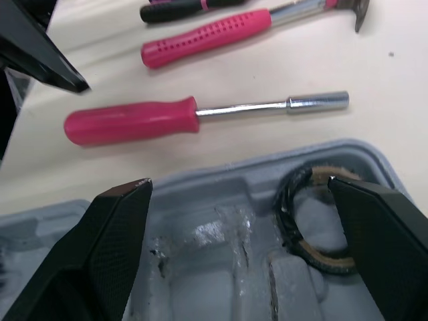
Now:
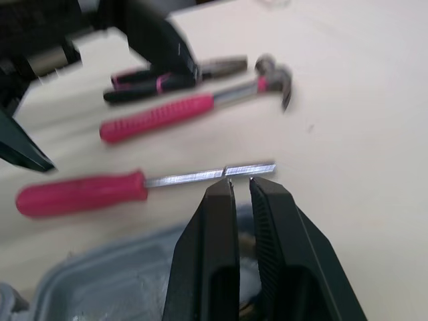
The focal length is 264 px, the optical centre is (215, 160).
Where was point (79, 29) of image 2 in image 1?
out of view
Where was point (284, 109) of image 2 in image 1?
[357, 30]
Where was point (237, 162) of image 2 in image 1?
[302, 93]
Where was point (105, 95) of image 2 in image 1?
[142, 10]
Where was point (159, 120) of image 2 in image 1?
[208, 40]
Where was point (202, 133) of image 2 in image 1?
[257, 58]
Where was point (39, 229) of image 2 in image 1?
[89, 157]
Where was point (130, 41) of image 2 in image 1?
out of view
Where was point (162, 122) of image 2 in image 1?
[210, 43]
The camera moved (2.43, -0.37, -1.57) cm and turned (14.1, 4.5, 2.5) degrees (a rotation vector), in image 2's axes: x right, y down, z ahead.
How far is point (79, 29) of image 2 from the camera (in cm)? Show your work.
Match in image 1: out of view, so can't triangulate
Depth ~ 14.3 cm
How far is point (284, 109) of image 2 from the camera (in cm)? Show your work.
Match in image 1: (357, 30)
Lens distortion: small
Corrected for the turn = (357, 30) rotated by (-14.1, -4.5, -2.5) degrees = (317, 102)
Shift in x = 317 - 284 = 33 px
Pixels from centre = 317 - 215 = 102 px
Depth = (focal length * move right - pixels from centre * move ahead) / shift = (264 * 2.43 - 102 * (-1.57)) / 33 = (641.52 - (-160.14)) / 33 = 801.66 / 33 = 24.3 cm
